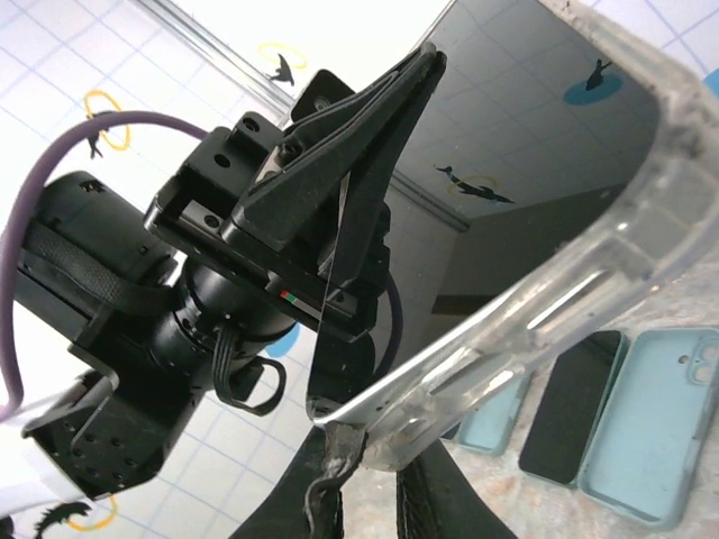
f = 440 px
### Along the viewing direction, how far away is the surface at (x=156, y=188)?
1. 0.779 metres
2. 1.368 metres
1.

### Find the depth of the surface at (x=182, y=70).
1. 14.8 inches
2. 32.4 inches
2.

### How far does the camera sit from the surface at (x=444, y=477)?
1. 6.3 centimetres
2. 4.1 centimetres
1.

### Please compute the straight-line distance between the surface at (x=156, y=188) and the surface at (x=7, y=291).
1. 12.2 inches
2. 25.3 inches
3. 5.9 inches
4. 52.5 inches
2.

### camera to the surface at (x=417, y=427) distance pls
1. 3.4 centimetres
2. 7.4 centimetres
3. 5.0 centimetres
2.

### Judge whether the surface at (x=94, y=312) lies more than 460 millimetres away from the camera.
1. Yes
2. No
2.

